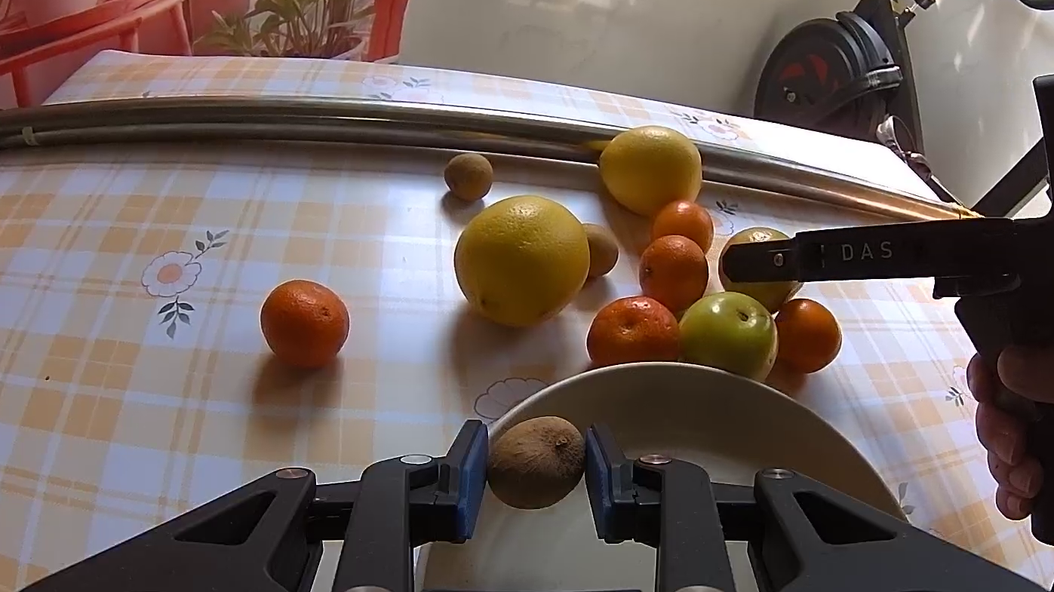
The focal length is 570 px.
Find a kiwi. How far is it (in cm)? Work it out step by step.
Pixel: (534, 463)
Endpoints: (536, 418), (536, 509)
Apparent size = 509 - 418 = 91 px
Real size ≈ 2.3 cm
Distance from the camera = focal length × real size / apparent size = 570 × 2.3 / 91 = 14.4 cm
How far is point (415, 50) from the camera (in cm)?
130.2
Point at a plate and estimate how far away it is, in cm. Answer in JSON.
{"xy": [695, 403], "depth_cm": 22.2}
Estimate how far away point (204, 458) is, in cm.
17.5
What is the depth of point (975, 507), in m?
0.228
